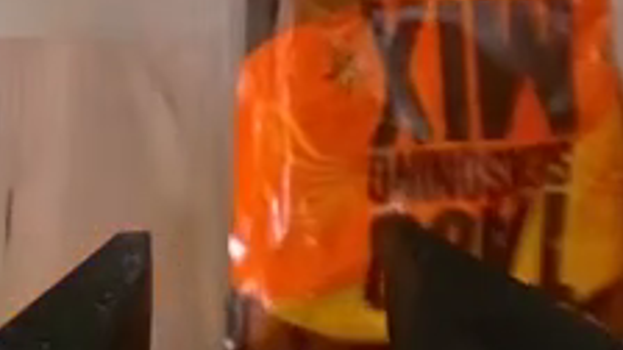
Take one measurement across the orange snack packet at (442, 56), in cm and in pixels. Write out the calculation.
True size ≈ 5.7 cm
Opposite edges: (237, 81), (613, 37)
Size in the image = √((613 − 237)² + (81 − 37)²) = 379 px
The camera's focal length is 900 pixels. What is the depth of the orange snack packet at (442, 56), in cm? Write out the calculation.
Depth = focal length × true size / size in the image = 900 × 5.7 / 379 = 13.5 cm
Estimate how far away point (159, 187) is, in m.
0.157
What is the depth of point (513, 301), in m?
0.083
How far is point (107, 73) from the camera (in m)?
0.159
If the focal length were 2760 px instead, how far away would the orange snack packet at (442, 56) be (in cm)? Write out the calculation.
Depth = focal length × true size / size in the image = 2760 × 5.7 / 379 = 41.5 cm
